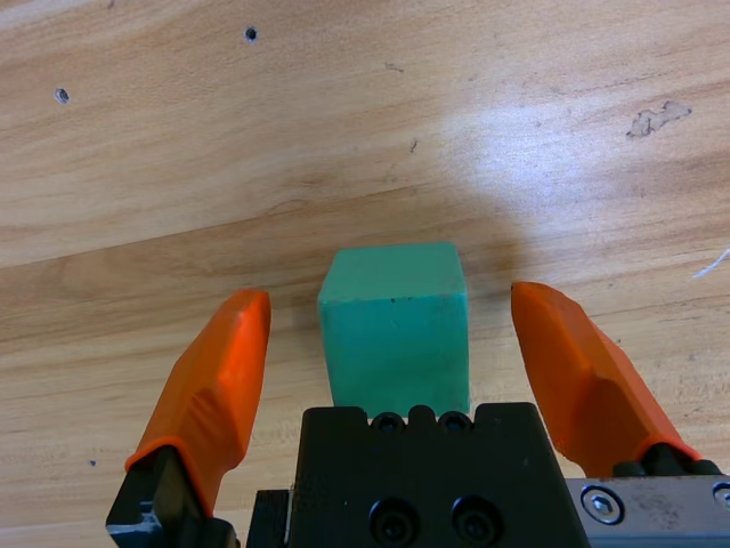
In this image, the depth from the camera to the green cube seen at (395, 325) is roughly 12.1 cm.
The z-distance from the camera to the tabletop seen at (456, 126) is 13.7 cm.
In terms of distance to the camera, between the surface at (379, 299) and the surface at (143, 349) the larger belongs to the surface at (143, 349).
